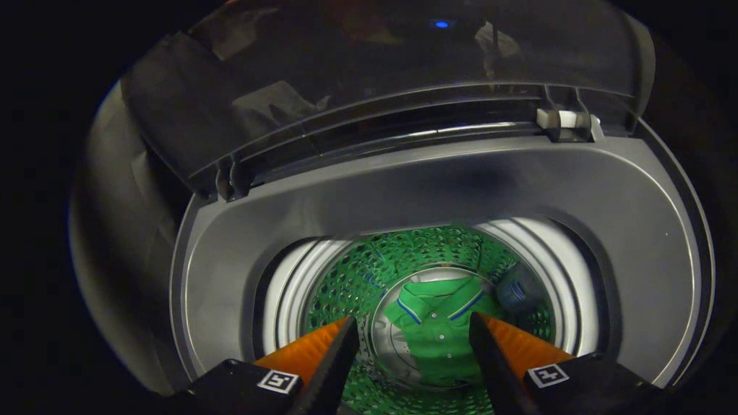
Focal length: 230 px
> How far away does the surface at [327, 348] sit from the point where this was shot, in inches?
4.1 inches or so.
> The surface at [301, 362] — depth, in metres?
I'd estimate 0.086 metres.
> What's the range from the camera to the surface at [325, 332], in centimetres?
Approximately 12.5 centimetres.
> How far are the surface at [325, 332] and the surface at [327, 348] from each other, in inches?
Straight line: 0.9 inches.
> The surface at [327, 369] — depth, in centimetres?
That's 8.2 centimetres.
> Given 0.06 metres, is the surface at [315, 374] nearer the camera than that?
No.
